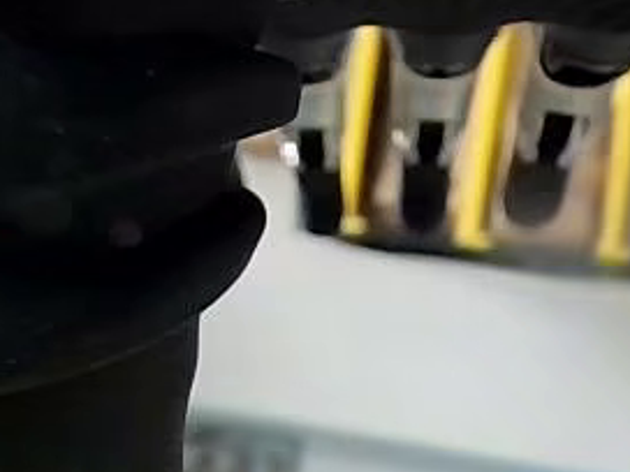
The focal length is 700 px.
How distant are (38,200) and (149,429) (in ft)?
0.11

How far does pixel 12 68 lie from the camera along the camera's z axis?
5.4cm

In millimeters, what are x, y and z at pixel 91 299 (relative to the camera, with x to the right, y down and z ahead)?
(-20, 6, 63)

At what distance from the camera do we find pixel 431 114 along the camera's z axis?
0.15m

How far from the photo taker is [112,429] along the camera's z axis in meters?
0.07

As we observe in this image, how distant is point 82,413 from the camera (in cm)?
7.1

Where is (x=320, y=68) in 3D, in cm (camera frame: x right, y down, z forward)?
(0.1, -3.0, 12.9)

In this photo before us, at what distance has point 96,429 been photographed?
7.3cm

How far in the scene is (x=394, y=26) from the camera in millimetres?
97

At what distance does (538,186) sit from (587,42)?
0.06 metres

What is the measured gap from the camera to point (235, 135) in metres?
0.07

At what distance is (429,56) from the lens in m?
0.12

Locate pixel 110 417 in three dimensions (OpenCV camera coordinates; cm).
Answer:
(-2.2, 1.9, 7.3)

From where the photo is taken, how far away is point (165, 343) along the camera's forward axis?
7.5cm
